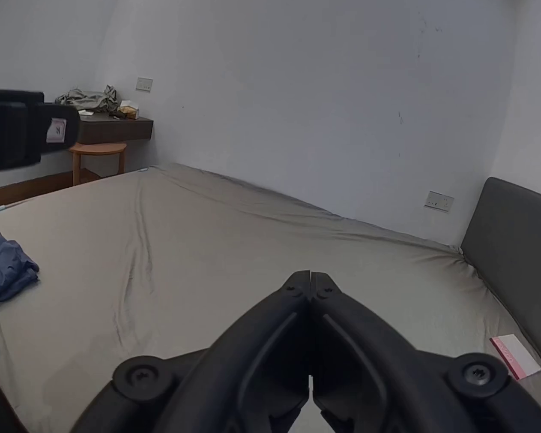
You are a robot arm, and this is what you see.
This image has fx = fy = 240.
Check: the spot at pixel <171, 137> nearer than 83 centimeters to camera? Yes or no?
No.
Guess how far the spot at pixel <169, 183> is from the lens. (Unit: centimeters)
127.6
Say the depth of the spot at pixel <264, 153>. (Unit: centimeters)
142.6
How far off is the spot at pixel <324, 77> from the spot at pixel <169, 183>? (Unit: centimeters)
104.0
How far is the spot at pixel <432, 145> located from the spot at pixel <170, 291>? (Unit: centimeters)
139.8
